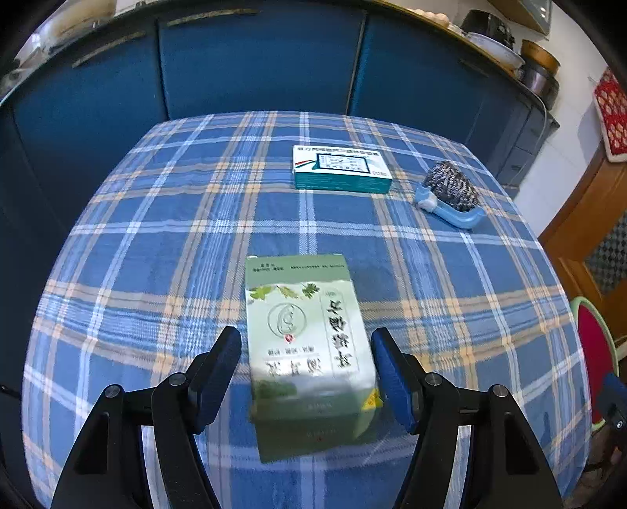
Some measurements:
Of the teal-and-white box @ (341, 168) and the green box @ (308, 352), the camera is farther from the teal-and-white box.
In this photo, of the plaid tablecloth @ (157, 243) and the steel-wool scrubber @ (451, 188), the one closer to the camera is the plaid tablecloth.
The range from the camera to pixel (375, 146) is 28 centimeters.
